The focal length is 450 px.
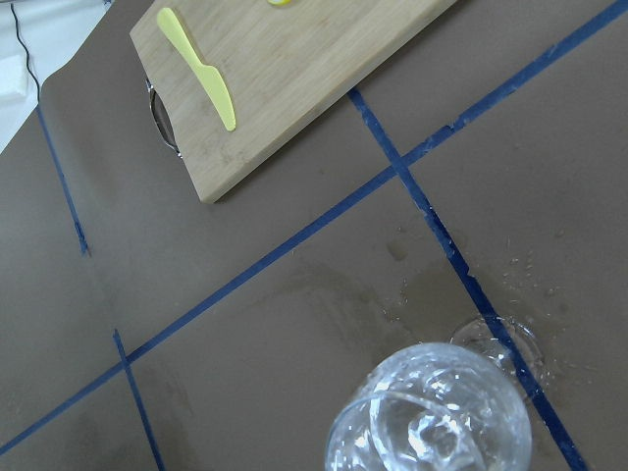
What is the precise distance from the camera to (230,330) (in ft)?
1.52

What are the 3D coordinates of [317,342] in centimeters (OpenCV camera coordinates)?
(0.2, 9.9, 41.0)

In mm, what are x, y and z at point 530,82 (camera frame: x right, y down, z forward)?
(155, -109, 326)

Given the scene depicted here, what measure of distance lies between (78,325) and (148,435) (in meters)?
0.18

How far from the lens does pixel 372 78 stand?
389 millimetres

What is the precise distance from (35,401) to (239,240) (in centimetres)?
43.5

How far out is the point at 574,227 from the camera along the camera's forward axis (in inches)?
12.18

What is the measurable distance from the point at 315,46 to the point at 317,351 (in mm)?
272

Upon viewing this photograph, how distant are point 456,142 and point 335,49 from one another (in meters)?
0.13

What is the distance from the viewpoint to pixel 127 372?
1.777 feet

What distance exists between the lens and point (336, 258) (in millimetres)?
402

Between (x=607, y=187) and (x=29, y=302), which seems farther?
(x=29, y=302)

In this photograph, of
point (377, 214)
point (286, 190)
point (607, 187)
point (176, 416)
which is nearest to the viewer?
point (607, 187)

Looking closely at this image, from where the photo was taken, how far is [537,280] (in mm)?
320

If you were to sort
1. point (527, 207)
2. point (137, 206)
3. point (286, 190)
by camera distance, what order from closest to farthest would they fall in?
point (527, 207) < point (286, 190) < point (137, 206)

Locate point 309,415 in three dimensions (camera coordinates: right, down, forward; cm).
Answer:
(-0.5, 16.5, 41.2)

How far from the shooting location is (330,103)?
40.3 centimetres

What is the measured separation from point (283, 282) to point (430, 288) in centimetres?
14.1

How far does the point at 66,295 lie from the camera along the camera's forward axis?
0.61 meters

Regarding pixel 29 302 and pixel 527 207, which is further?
pixel 29 302

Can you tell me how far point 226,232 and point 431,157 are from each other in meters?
0.22

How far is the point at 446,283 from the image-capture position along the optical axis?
0.35m
